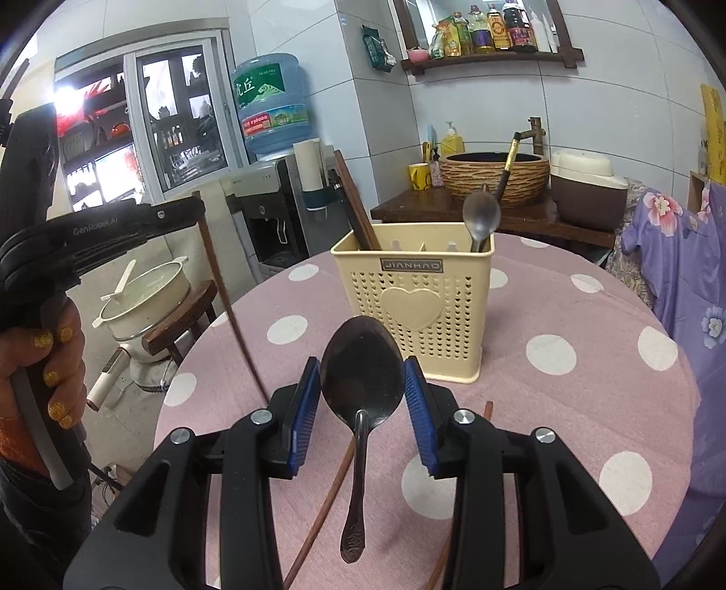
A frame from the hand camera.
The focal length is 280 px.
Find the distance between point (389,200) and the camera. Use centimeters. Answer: It's about 101.8 centimeters away.
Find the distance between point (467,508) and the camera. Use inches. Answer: The depth is 1.6 inches.
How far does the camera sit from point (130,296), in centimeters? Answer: Point (130,296) sits about 59.9 centimeters away.
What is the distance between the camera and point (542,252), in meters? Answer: The depth is 0.479 meters.
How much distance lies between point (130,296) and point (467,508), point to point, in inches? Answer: About 34.8 inches.
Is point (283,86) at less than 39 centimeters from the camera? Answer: no
